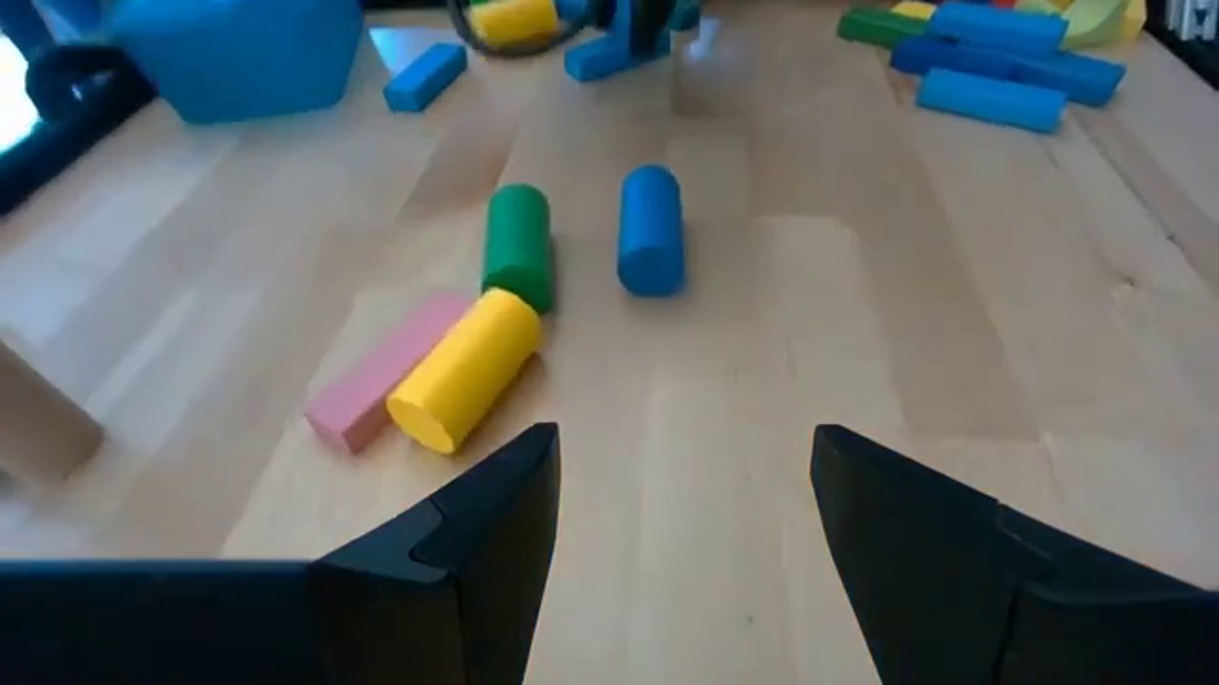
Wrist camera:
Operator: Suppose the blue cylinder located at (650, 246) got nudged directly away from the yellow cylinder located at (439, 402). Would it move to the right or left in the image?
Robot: right
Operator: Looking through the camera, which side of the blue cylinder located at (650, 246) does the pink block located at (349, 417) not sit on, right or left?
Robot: right
